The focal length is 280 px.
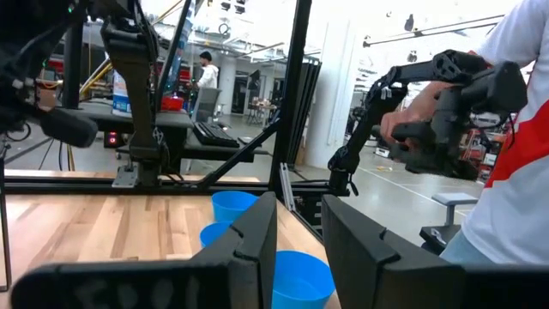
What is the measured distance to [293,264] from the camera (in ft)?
1.476

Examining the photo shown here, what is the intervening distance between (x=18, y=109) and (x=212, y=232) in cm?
29.5

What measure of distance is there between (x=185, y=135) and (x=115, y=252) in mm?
454

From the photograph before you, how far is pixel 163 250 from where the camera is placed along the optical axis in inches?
17.82

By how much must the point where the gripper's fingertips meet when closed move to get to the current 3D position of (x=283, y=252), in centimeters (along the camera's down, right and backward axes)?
(13.8, 0.0, -34.1)

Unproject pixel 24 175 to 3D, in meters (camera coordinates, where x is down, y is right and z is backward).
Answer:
(0.042, -0.552, -0.600)

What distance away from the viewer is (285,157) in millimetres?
736

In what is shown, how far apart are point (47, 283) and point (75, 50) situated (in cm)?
109.9

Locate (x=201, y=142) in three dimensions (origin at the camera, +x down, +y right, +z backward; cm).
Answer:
(-4.3, -23.2, -85.0)

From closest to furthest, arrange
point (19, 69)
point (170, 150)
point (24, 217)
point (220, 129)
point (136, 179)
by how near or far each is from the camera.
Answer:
point (19, 69) → point (24, 217) → point (136, 179) → point (170, 150) → point (220, 129)

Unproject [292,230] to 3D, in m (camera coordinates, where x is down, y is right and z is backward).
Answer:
(0.151, 0.031, -0.566)

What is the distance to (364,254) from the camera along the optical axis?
6.7 cm

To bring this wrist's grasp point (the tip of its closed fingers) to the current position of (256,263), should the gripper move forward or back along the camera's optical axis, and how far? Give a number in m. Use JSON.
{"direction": "back", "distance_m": 0.051}

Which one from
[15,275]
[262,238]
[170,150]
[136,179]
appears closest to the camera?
[262,238]

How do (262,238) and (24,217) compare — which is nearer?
(262,238)

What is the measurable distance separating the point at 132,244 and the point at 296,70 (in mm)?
512

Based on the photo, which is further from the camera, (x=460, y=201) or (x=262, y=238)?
(x=460, y=201)

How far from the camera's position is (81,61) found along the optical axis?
2.972ft

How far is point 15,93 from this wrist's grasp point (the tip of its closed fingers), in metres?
0.282

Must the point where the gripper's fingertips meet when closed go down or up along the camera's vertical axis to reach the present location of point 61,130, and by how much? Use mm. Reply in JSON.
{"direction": "up", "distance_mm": 42}

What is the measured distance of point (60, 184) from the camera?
1.921 feet

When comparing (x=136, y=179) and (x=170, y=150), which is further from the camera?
(x=170, y=150)

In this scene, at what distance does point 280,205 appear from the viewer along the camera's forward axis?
66.7 centimetres

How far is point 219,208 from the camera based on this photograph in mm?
539

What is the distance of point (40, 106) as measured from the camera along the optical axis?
0.254 m

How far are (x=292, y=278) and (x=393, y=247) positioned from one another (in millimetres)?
404

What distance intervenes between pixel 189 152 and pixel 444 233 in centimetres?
95.0
